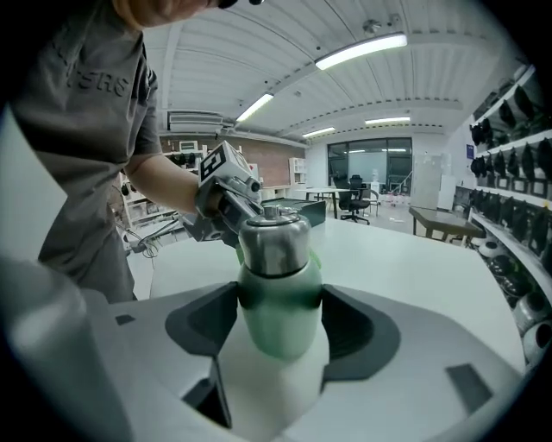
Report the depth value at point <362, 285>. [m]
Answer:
0.18
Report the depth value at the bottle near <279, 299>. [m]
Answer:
0.07
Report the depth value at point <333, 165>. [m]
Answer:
5.30
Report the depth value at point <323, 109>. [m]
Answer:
2.83
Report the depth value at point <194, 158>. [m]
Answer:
2.67
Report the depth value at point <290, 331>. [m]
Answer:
0.08
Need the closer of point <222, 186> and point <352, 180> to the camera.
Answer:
point <222, 186>
